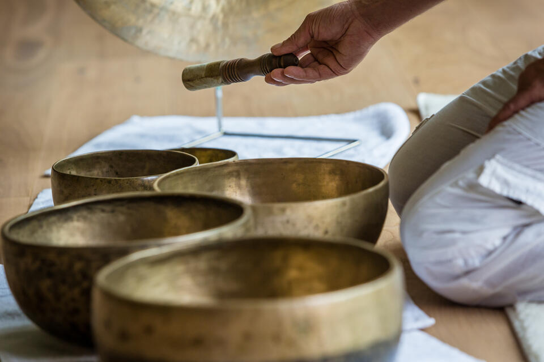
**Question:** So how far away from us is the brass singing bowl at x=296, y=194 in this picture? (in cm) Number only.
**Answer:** 113.3

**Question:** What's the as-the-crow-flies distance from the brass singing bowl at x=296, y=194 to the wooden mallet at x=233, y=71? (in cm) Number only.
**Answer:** 21.0

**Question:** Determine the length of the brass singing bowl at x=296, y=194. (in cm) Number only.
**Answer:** 23.8

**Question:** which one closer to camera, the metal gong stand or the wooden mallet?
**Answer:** wooden mallet

